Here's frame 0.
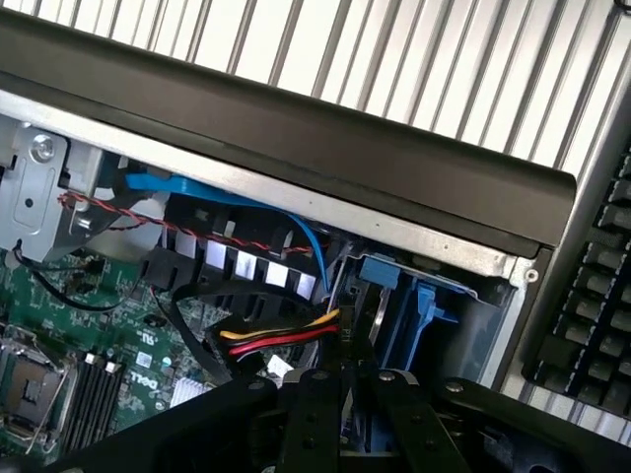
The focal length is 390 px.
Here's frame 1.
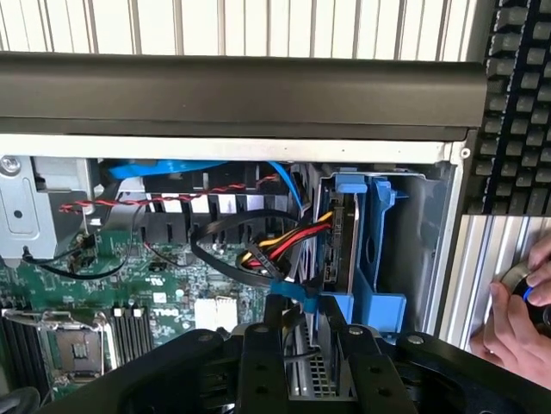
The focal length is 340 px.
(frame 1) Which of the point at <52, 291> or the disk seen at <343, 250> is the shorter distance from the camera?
the disk seen at <343, 250>
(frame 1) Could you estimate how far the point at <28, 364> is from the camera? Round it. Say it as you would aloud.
thirty-eight centimetres
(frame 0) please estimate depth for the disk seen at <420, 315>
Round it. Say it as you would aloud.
nineteen centimetres
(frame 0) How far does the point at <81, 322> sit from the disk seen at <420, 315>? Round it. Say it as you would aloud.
thirty-one centimetres
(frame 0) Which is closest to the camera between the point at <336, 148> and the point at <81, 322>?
the point at <336, 148>
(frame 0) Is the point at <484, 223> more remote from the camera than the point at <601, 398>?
no
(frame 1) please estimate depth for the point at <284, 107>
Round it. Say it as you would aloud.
sixteen centimetres
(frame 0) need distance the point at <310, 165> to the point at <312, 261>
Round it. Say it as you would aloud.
eight centimetres
